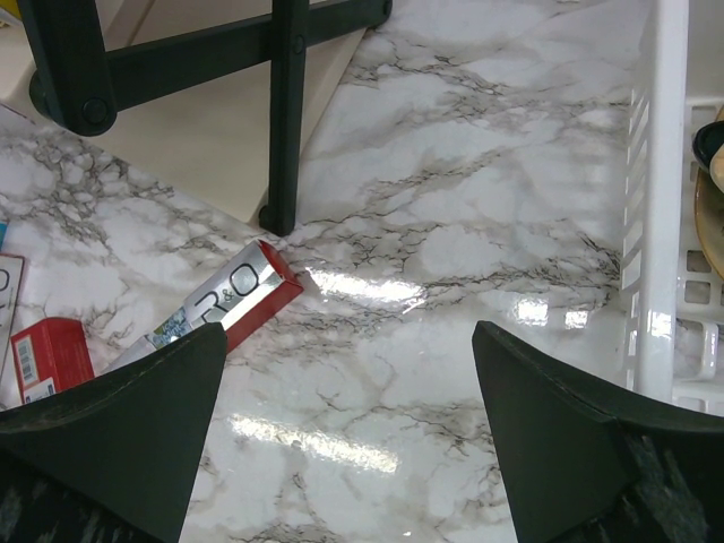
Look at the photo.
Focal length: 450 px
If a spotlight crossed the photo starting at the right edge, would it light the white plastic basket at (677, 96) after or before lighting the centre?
before
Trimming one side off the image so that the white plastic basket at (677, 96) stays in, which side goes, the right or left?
left
